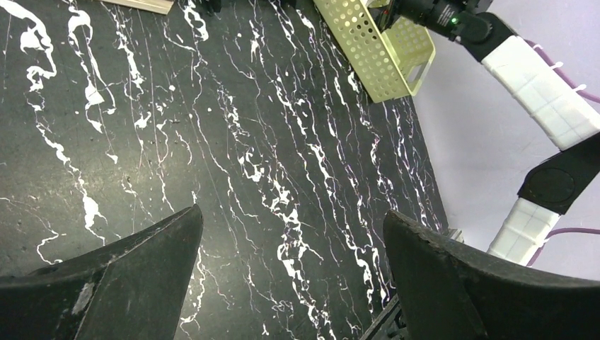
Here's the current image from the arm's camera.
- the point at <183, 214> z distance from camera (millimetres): 130
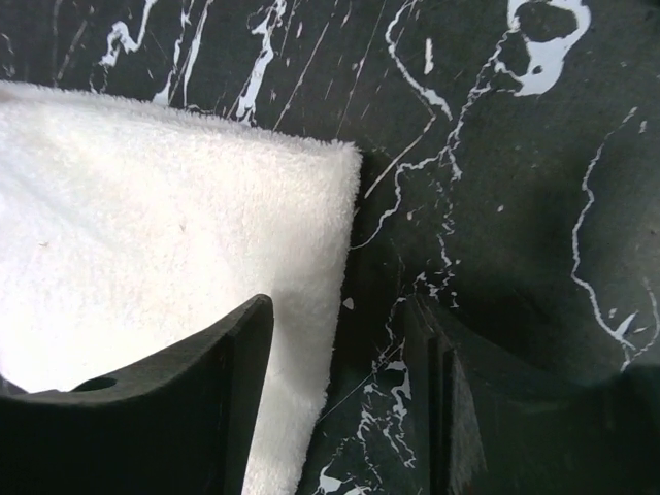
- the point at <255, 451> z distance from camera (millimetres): 178
